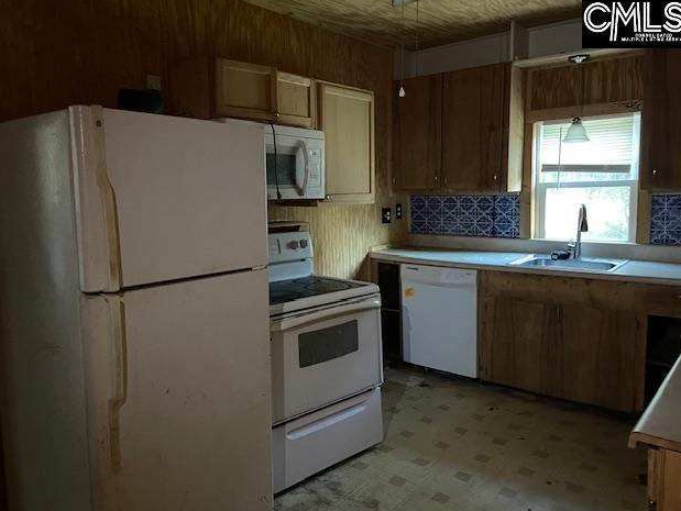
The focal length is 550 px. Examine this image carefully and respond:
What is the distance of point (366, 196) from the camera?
3531 millimetres

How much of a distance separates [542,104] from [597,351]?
5.46 ft

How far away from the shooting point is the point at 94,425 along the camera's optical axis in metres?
1.67

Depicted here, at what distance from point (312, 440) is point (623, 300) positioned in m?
1.82

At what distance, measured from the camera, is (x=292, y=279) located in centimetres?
303

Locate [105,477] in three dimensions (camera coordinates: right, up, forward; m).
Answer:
(-0.73, -0.69, 1.69)

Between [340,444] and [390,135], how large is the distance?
2398 millimetres

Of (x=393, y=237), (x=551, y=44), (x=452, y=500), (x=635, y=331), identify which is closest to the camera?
(x=452, y=500)

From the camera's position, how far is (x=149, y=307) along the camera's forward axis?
1736 mm

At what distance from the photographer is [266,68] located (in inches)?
105

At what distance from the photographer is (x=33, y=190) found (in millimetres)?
1756

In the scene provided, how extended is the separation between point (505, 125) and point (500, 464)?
210 centimetres

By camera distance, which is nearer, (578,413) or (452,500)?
(452,500)

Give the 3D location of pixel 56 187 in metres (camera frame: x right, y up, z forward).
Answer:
(-0.86, 0.21, 1.65)

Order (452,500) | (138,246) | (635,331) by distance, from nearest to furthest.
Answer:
(138,246)
(452,500)
(635,331)

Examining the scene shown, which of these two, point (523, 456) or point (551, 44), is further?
point (551, 44)

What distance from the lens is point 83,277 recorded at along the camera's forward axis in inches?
63.7

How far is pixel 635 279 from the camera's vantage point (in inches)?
114

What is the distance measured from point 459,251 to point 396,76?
55.4 inches

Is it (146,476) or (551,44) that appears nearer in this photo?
(146,476)

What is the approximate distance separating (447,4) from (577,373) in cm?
227

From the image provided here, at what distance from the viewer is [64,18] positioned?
7.63 ft

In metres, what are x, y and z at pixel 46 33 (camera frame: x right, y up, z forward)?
(-1.22, 0.92, 2.27)
